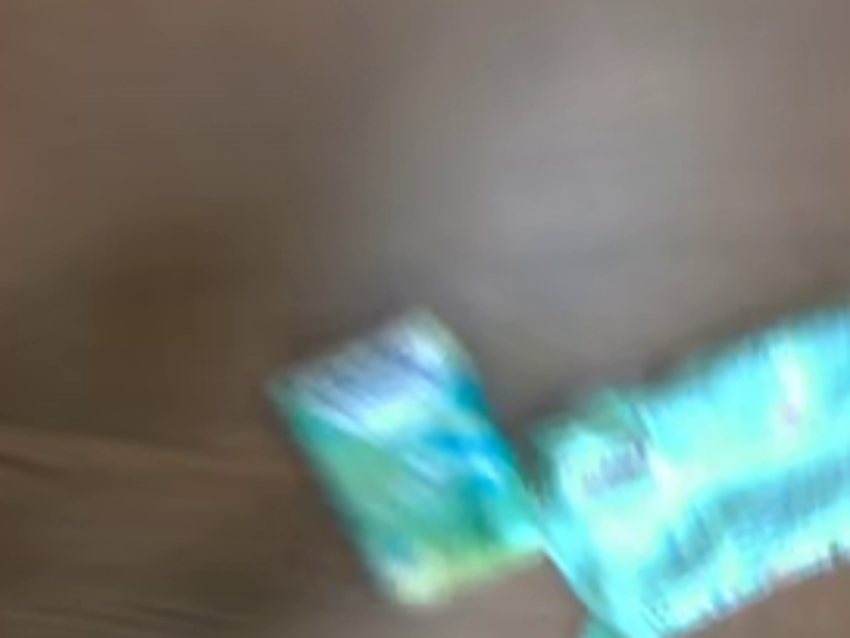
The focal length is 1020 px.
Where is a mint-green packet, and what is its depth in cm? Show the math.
Pixel: (379, 401)
Edges: (336, 503), (496, 425)
Size in pixels = sqrt((496 - 336)^2 + (503 - 425)^2) = 178 px
Actual size ≈ 5.0 cm
Depth = focal length * actual size / size in pixels = 1020 * 5.0 / 178 = 28.7 cm
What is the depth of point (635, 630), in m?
0.311
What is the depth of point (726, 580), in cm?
30.8
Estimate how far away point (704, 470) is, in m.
0.302
